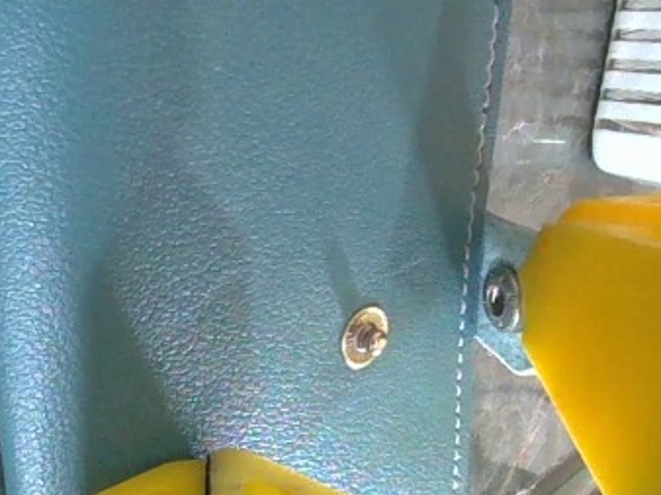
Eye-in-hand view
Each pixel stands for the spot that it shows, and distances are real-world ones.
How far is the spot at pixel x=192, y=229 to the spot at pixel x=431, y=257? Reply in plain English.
The estimated distance from the spot at pixel x=431, y=257 to the spot at pixel x=192, y=229 is 4.2 centimeters.

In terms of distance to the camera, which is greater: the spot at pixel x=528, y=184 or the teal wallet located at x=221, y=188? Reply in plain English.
Between the teal wallet located at x=221, y=188 and the spot at pixel x=528, y=184, the one that lies farther from the camera is the spot at pixel x=528, y=184.

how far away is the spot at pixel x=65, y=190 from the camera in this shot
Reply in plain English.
The estimated depth of the spot at pixel x=65, y=190 from the camera is 7.5 centimeters.

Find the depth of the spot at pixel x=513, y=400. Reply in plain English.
The camera depth at the spot at pixel x=513, y=400 is 25.7 centimeters.

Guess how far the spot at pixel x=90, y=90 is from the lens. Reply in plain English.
In this image, the depth of the spot at pixel x=90, y=90 is roughly 7.4 centimeters.

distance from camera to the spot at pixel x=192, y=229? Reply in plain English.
The estimated depth of the spot at pixel x=192, y=229 from the camera is 8.6 centimeters.

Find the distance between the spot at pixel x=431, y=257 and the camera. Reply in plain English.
The spot at pixel x=431, y=257 is at a depth of 11.5 centimeters.

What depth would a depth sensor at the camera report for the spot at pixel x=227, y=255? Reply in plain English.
Looking through the camera, the spot at pixel x=227, y=255 is about 9.1 centimeters away.

